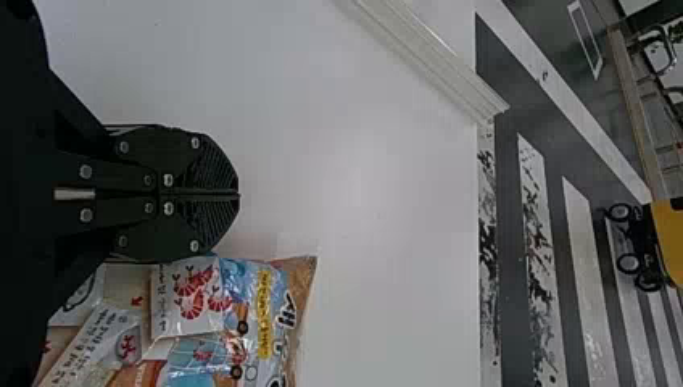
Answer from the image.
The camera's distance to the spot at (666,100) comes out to 6.67 metres.
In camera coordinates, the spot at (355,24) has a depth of 0.37 metres.
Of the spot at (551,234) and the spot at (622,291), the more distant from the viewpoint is the spot at (622,291).
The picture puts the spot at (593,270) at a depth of 2.80 metres.
